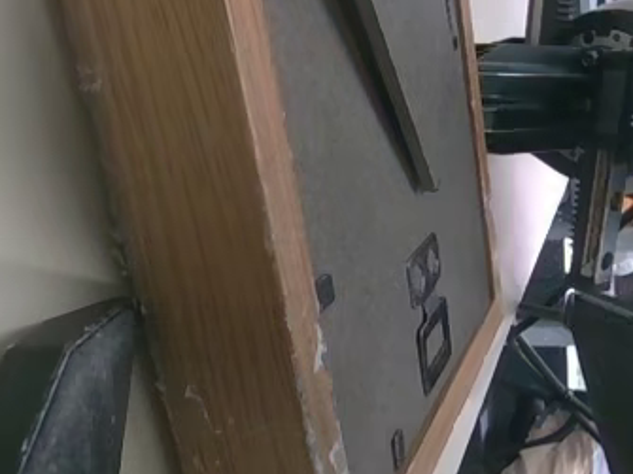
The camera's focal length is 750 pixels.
Measured from the camera, the surface at column 346, row 19 is 12.0 centimeters away.
Measured from the camera, the surface at column 276, row 70 is 9.5 centimeters away.
Measured from the camera, the surface at column 393, row 104 is 14.0 centimeters away.
Measured from the camera, the surface at column 80, row 255 is 9.6 centimeters away.
Measured from the camera, the surface at column 456, row 99 is 18.3 centimeters away.
Measured from the camera, the surface at column 144, row 437 is 9.7 centimeters away.
